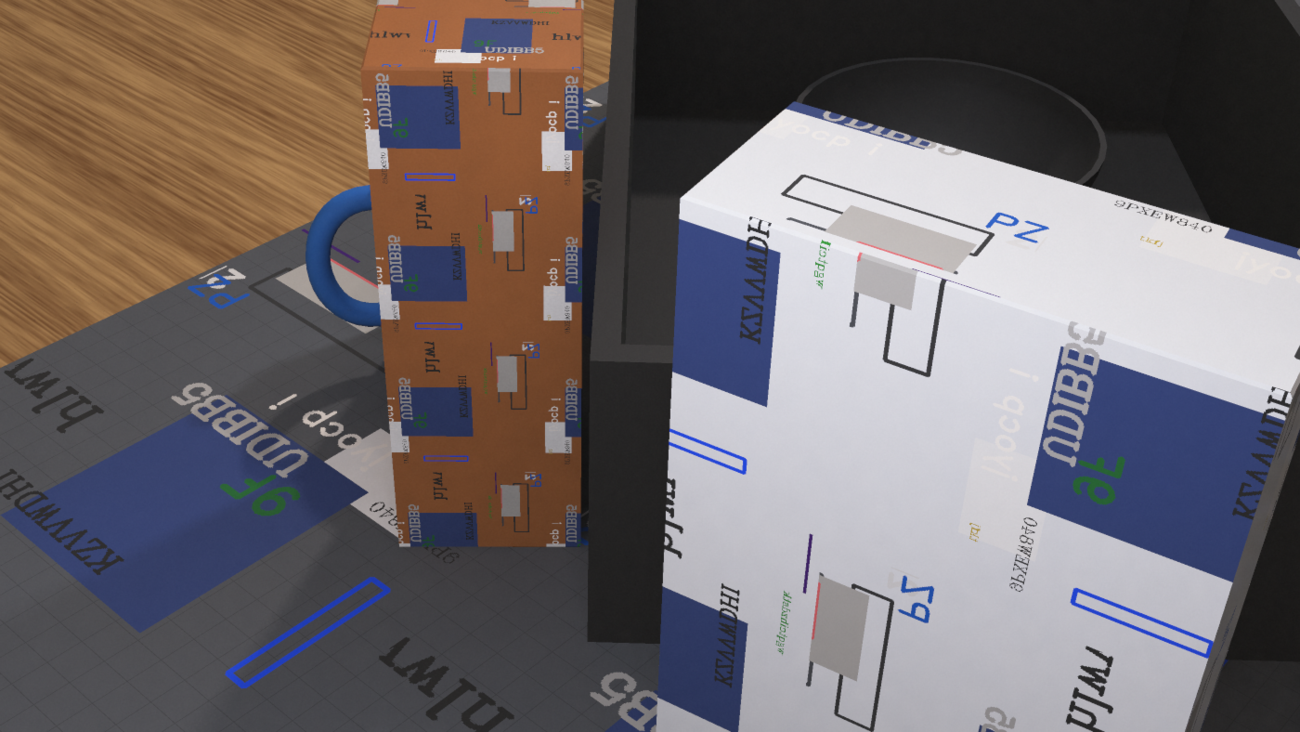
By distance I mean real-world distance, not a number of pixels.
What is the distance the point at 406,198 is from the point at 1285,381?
0.921 ft

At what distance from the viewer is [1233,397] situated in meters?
0.346

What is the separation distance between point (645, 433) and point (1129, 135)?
1.513 feet

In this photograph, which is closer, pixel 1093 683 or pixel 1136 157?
pixel 1093 683

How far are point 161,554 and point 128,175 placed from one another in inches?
60.28

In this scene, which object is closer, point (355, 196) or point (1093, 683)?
point (1093, 683)

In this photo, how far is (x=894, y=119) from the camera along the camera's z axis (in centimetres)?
85.1

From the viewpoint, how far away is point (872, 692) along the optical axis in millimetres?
449

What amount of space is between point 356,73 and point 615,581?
181.6 cm

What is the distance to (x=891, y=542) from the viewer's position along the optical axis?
41.7 cm

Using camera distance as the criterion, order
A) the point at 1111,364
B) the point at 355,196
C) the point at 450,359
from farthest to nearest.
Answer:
the point at 355,196 > the point at 450,359 > the point at 1111,364

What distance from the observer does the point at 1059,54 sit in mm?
869

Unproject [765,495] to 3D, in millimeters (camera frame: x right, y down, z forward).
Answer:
(30, 34, 432)

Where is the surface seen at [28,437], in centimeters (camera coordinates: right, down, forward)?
(-24.5, 2.8, 65.7)

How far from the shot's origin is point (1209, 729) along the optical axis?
552 millimetres

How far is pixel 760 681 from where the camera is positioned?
0.470 m

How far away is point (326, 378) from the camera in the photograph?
0.693 meters

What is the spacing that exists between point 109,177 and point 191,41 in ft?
1.255

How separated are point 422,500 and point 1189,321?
0.315 metres

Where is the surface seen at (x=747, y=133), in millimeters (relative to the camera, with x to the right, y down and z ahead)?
(51, -121, 869)

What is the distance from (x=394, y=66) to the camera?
49.8 centimetres

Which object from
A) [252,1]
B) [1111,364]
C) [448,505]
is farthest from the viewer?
[252,1]

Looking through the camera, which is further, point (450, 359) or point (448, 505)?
point (448, 505)
